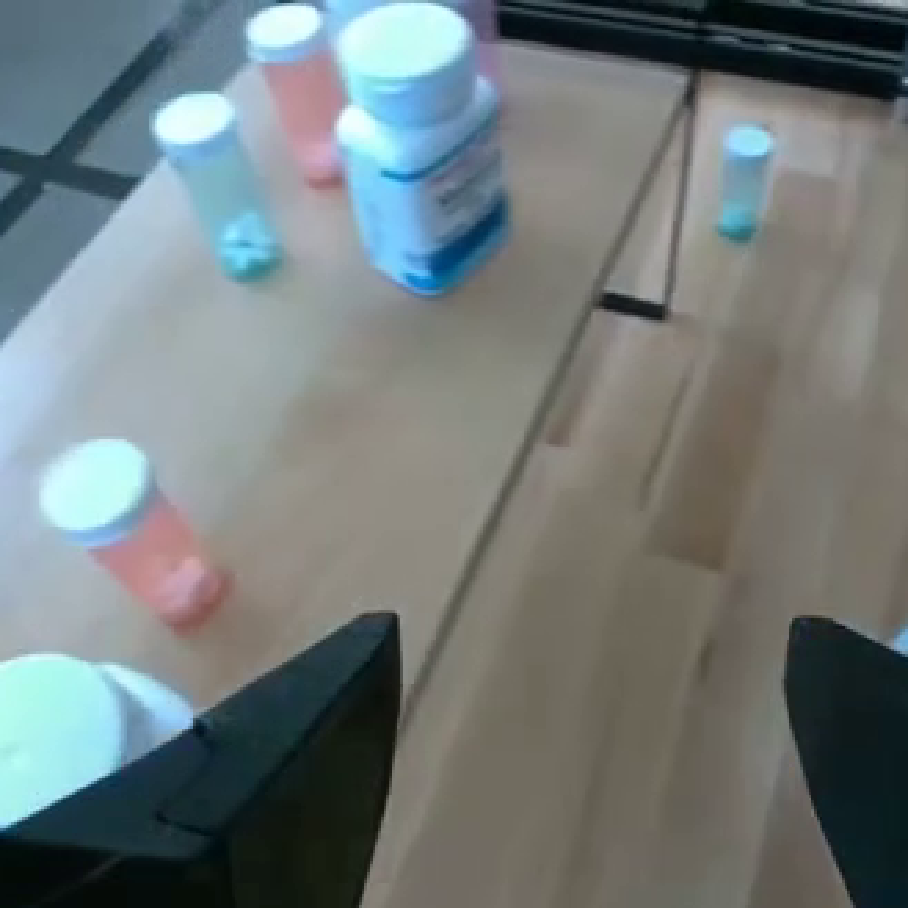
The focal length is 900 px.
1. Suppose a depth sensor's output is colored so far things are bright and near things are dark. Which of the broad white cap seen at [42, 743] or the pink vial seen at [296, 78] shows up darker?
the broad white cap
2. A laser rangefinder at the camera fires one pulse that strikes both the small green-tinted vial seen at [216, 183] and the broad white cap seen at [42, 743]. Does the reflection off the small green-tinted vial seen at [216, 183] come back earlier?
no
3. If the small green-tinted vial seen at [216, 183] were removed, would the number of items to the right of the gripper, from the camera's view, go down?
no
